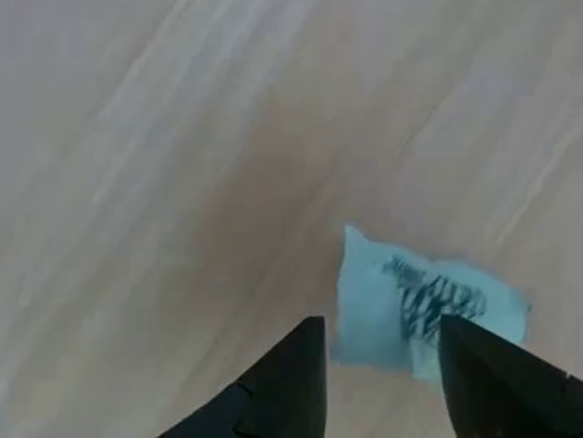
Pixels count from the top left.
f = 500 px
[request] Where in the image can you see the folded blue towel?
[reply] I can't see the folded blue towel here.
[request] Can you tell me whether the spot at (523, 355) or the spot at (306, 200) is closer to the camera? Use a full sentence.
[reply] Of the two, the spot at (523, 355) and the spot at (306, 200), the one nearest the camera is the spot at (523, 355).
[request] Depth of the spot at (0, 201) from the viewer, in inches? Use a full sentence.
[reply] Judging by eye, the spot at (0, 201) is 4.0 inches from the camera.
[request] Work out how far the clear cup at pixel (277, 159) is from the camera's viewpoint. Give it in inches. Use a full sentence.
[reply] I can't answer that: there isn't a clear cup in the photo.
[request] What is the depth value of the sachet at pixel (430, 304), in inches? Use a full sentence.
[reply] From the viewpoint of this photo, the sachet at pixel (430, 304) is 4.3 inches away.
